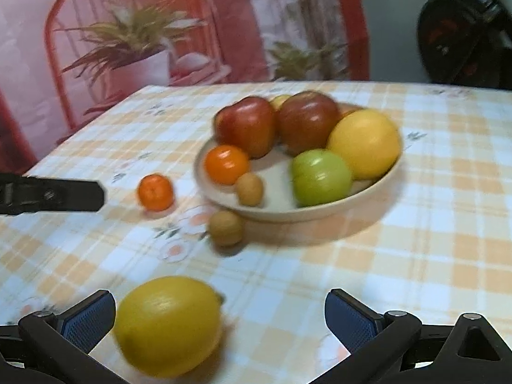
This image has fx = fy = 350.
Figure out whether the bowl @ <276, 184> or the green apple @ <322, 176> is nearer the camera.
=> the green apple
Tell me if the green apple @ <322, 176> would slide into a 0.032 meters opening without touching the sides. Return a boolean.
=> false
